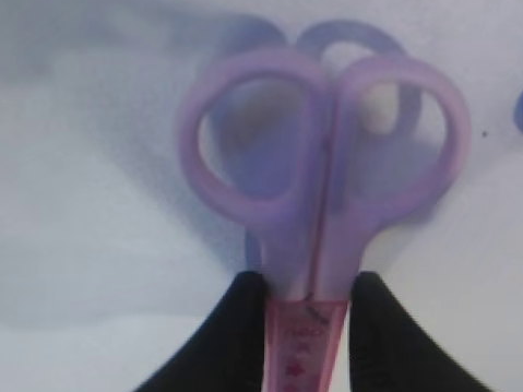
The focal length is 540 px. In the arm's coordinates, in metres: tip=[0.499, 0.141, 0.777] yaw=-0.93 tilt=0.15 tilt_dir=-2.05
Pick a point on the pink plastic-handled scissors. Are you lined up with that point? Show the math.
Pink plastic-handled scissors: at (312, 229)
Spot straight below the gripper: (307, 310)
Offset right in the image ≈ 0.002 m
Offset up in the image ≈ 0.019 m
Image right, in the arm's axes = (cos(yaw), sin(yaw)) = (cos(-0.93), sin(-0.93)) = (0.598, -0.802)
Image up, in the arm's axes = (-sin(yaw), cos(yaw)) = (0.802, 0.598)
Move = offset right × image right + offset up × image up = 0.002 × (0.598, -0.802) + 0.019 × (0.802, 0.598) = (0.016, 0.010) m
Goal = tip + move = (0.499, 0.141) + (0.016, 0.010) = (0.515, 0.151) m
Distance to move = √(0.016² + 0.010²) = 0.019 m
Lined up (within 0.02 m)? 0.019 < 0.02, so yes
